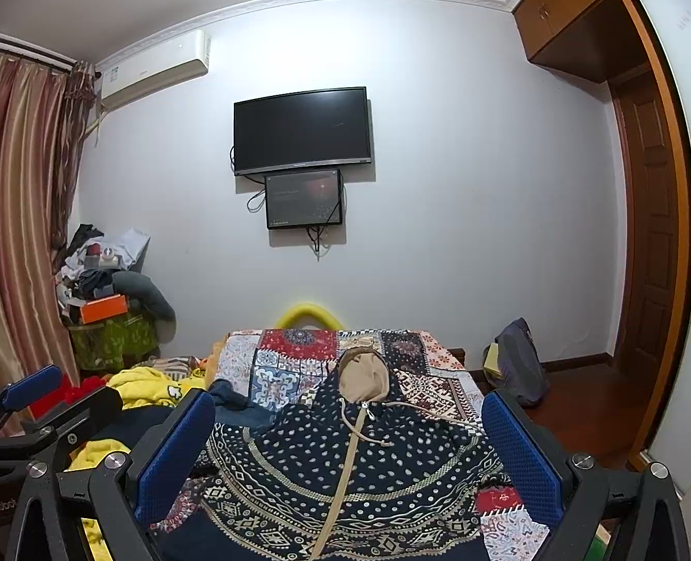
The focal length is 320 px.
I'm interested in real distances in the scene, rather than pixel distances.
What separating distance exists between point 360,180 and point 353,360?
108.8 cm

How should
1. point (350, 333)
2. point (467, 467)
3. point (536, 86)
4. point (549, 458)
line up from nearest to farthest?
point (549, 458) → point (467, 467) → point (350, 333) → point (536, 86)

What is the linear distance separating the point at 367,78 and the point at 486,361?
66.88 inches

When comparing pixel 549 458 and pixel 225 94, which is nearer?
pixel 549 458

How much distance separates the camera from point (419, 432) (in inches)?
21.07

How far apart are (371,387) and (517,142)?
5.395 ft

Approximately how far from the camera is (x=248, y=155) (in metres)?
1.53

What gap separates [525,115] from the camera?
58.96 inches

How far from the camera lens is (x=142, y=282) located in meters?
1.52

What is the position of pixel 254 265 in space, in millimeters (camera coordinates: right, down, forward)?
(-505, -86, 1711)

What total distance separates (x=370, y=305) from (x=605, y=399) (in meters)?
1.53

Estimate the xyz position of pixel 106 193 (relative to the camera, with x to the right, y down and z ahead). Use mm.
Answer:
(-1618, -627, 1657)

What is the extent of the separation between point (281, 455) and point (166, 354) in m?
1.71

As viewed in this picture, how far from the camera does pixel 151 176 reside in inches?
64.43

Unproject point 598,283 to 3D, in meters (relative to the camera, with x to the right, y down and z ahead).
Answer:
(1.695, -0.014, 1.637)

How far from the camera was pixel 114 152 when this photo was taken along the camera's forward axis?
160.9 centimetres

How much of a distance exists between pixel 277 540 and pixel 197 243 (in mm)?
1699

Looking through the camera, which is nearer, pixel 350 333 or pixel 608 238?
pixel 350 333

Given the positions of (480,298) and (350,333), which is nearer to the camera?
(350,333)

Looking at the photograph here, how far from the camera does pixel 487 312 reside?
5.585 ft

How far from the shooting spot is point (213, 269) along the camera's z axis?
172.1 cm

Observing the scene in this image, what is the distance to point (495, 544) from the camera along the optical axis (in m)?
0.26

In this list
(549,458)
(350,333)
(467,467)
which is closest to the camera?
(549,458)
